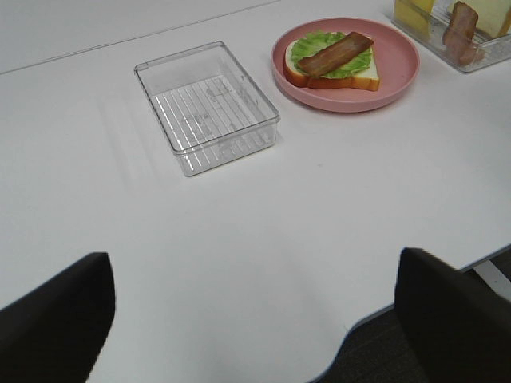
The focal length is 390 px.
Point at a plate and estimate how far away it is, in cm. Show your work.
Position in the image: (396, 56)
Endpoints: (272, 65), (419, 65)
Size in pixels = 419 − 272 = 147 px
Real size ≈ 20.5 cm
Depth = focal length × real size ÷ size in pixels = 390 × 20.5 ÷ 147 = 54.4 cm
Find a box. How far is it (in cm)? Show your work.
Position in the image: (217, 119)
Endpoints: (161, 125), (253, 82)
Size in pixels = √((253 − 161)² + (125 − 82)²) = 102 px
Real size ≈ 13.8 cm
Depth = focal length × real size ÷ size in pixels = 390 × 13.8 ÷ 102 = 52.8 cm
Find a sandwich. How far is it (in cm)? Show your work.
Position in the image: (322, 60)
Endpoints: (284, 58), (374, 61)
Size in pixels = √((374 − 284)² + (61 − 58)²) = 90 px
Real size ≈ 12.8 cm
Depth = focal length × real size ÷ size in pixels = 390 × 12.8 ÷ 90 = 55.5 cm
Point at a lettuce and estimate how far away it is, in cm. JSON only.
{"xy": [314, 41], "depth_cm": 60.2}
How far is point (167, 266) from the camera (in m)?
0.396
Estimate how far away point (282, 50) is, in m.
0.607
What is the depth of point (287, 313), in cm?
36.0
